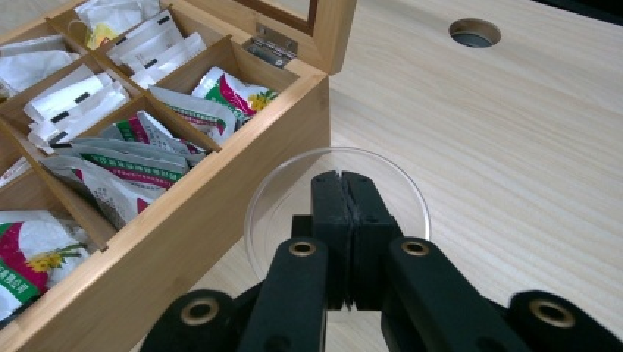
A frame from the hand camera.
Dragging the mouse pointer from the metal hinge to the yellow tag at pixel x=102, y=34 in this image, which way would it move, right or left? Format: JSON -> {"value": "left"}
Pulling a string tight with the lid as the anchor and the yellow tag at pixel x=102, y=34 as the far end, which way does it stretch in the image, right or left? Format: JSON -> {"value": "left"}
